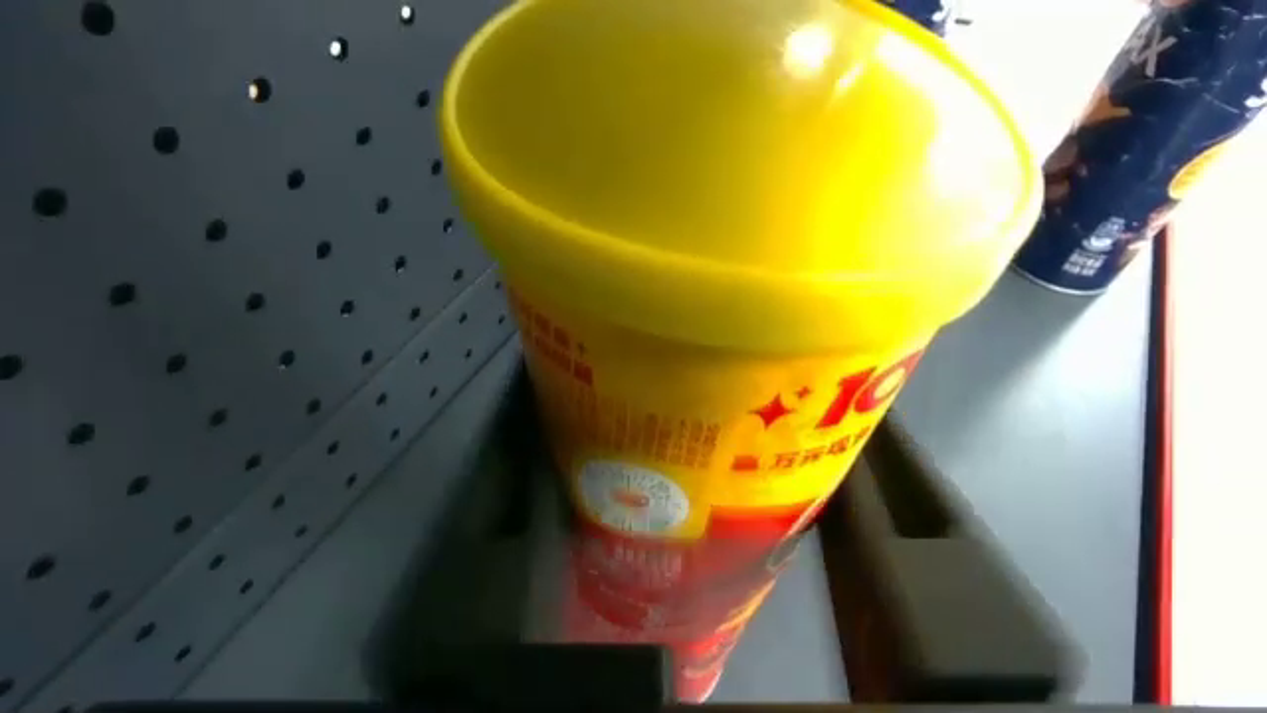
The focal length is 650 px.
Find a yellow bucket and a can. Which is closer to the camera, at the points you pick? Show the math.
Yellow bucket: pixel (715, 226), depth ≈ 5.6 cm
Can: pixel (1180, 92), depth ≈ 28.7 cm
Depths: 5.6 < 28.7
Closer: yellow bucket
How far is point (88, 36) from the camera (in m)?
0.118
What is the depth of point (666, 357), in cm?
6.0
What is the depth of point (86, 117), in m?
0.123
